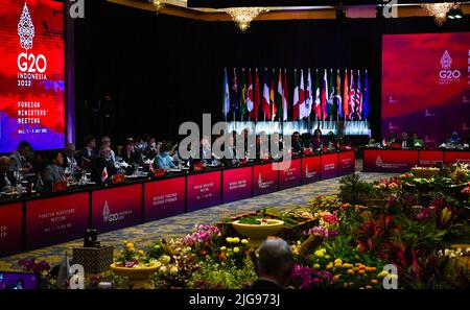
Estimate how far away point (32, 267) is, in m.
5.004
